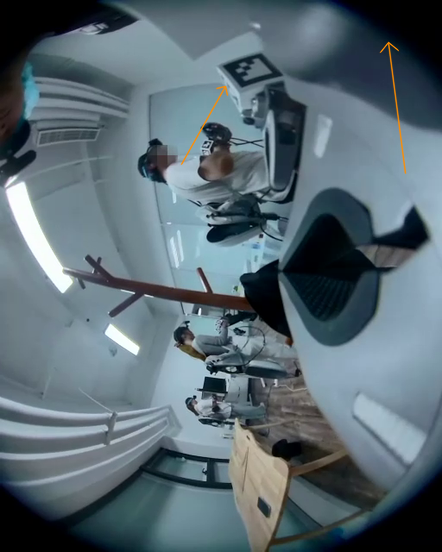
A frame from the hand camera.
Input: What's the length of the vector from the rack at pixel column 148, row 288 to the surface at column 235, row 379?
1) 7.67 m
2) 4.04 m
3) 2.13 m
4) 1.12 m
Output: 2)
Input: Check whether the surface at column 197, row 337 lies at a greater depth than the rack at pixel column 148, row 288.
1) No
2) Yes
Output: 2)
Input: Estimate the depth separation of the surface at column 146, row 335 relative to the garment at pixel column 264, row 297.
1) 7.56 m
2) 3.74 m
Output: 2)
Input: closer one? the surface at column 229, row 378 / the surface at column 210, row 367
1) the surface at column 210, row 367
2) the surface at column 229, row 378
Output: 1)
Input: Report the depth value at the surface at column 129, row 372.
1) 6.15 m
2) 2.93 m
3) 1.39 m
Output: 2)
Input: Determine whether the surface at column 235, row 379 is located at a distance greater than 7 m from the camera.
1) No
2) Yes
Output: 1)
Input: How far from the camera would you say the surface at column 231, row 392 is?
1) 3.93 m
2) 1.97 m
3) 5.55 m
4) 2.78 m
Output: 4)
